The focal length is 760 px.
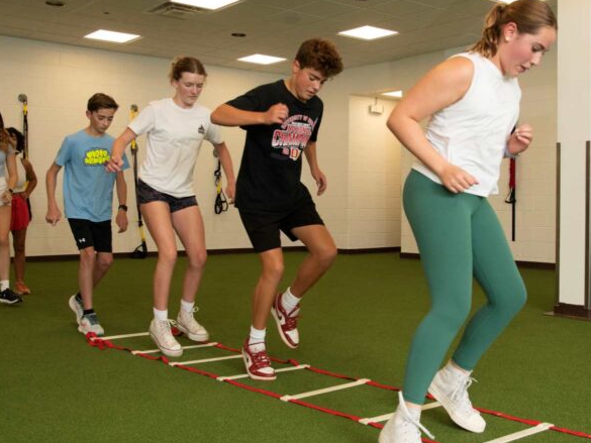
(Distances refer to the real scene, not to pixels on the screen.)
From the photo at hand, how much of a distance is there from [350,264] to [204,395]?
683 cm

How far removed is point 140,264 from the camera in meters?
9.52

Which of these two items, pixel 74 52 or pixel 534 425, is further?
pixel 74 52

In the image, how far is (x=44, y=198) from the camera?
1031 centimetres

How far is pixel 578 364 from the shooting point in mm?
3535

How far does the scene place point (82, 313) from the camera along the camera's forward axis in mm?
4506

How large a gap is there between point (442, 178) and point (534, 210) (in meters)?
7.82

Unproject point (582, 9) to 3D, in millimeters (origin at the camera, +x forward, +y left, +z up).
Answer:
(5233, -2032, 1505)

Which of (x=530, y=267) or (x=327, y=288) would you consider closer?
(x=327, y=288)

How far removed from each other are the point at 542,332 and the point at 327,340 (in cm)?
133

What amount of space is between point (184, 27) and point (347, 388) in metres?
7.15

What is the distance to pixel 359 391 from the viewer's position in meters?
3.04

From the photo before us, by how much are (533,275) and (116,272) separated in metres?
4.60

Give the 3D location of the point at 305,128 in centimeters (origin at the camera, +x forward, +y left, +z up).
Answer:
(339, -5, 42)

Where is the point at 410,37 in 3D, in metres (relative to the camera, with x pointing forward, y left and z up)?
(9.84, -1.51, 2.41)

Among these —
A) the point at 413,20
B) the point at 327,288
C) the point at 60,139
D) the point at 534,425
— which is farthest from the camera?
the point at 60,139

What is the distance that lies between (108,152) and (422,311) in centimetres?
243

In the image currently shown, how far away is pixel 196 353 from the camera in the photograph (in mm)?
3880

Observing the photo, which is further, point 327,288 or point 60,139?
point 60,139

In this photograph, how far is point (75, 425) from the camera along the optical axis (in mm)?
2619

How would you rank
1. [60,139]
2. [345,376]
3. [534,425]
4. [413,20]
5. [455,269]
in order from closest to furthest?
1. [455,269]
2. [534,425]
3. [345,376]
4. [413,20]
5. [60,139]

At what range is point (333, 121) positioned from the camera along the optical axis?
12300mm

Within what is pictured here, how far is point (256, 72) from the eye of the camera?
483 inches
